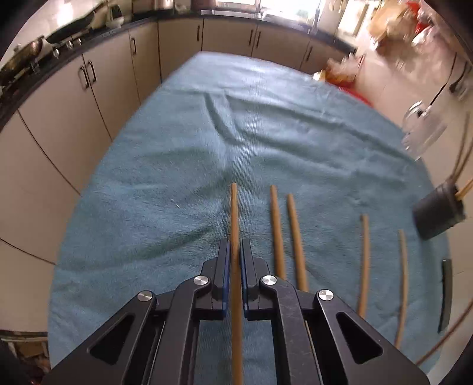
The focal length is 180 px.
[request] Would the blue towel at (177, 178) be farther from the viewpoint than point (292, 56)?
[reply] No
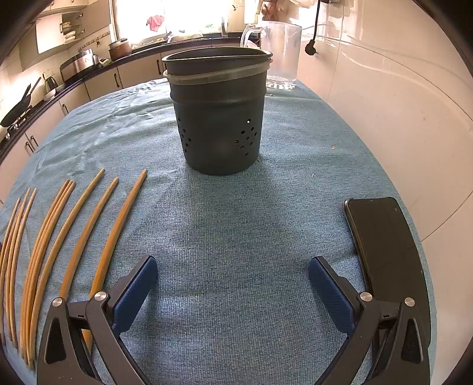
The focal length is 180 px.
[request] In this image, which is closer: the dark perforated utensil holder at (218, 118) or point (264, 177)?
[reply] The dark perforated utensil holder at (218, 118)
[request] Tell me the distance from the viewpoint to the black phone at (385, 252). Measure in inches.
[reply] 3.6 inches
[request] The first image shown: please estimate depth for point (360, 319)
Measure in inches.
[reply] 1.7 inches
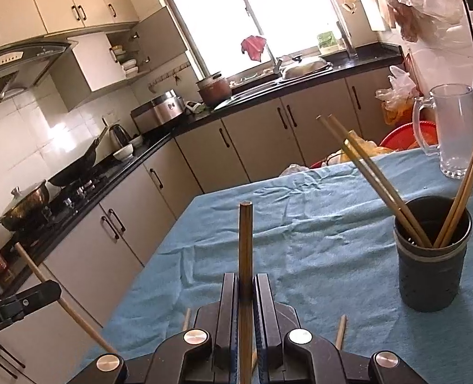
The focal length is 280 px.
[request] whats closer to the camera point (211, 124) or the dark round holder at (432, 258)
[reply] The dark round holder at (432, 258)
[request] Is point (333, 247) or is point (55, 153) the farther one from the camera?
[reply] Point (55, 153)
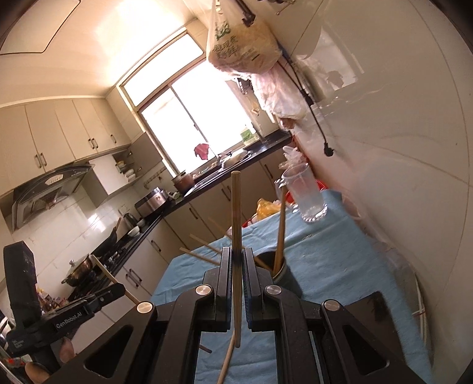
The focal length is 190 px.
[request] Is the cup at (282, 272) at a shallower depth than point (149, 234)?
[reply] Yes
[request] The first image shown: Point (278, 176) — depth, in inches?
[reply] 7.2 inches
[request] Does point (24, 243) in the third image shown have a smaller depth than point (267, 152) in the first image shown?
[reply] No
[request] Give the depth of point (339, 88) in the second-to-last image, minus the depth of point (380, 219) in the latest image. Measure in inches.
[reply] 33.7 inches
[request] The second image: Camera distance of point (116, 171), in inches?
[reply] 5.9 inches
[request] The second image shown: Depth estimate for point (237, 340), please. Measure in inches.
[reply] 3.0 inches
